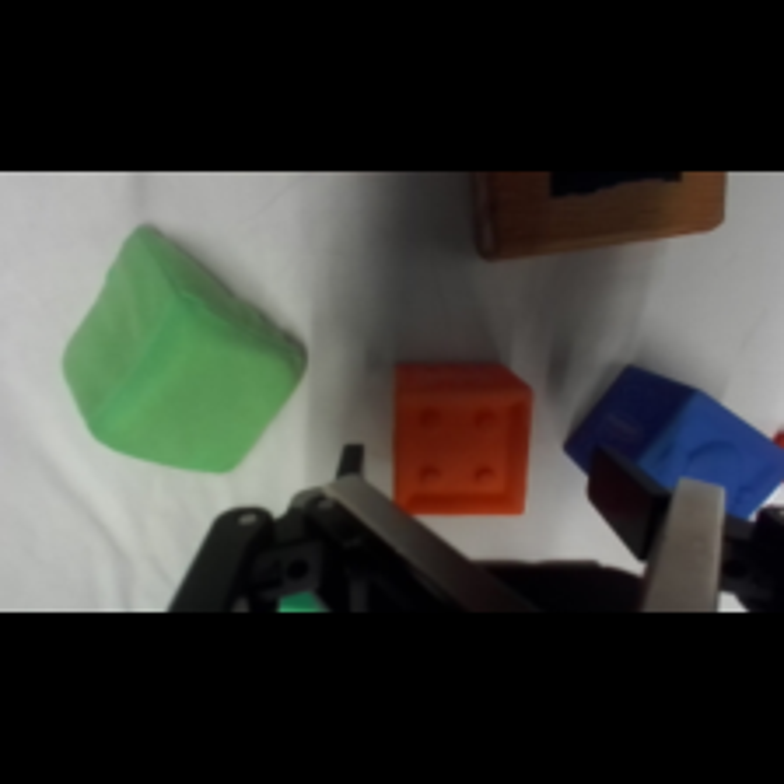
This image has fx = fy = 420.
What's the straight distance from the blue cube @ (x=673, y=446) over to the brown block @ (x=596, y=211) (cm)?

9.9

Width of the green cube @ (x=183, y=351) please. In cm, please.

9.3

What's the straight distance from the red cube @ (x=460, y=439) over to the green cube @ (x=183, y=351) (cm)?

11.6

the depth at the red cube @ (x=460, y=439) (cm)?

17.4

